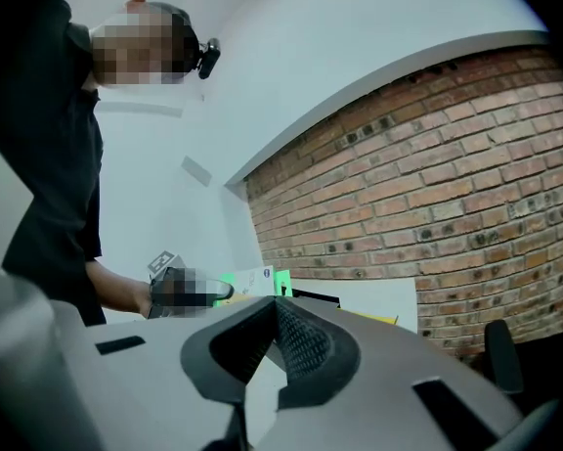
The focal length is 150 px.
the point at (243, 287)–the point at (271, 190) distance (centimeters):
67.3
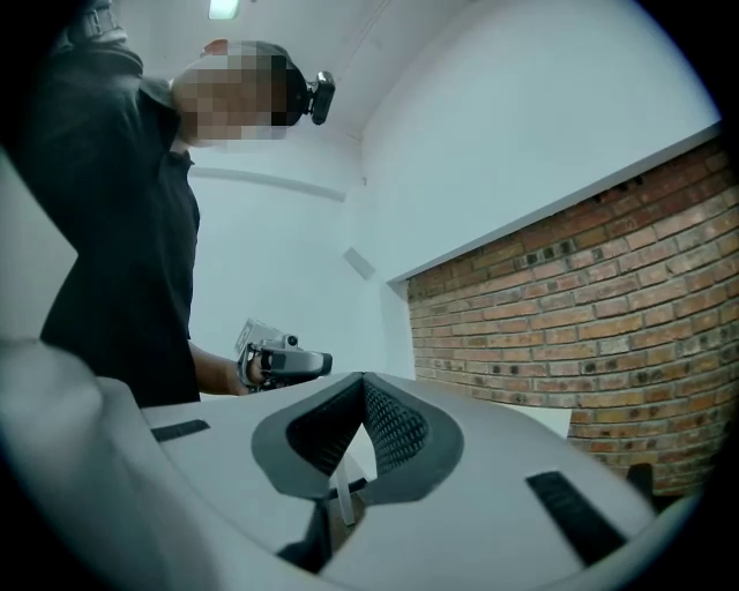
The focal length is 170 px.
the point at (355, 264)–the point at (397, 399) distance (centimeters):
110.7
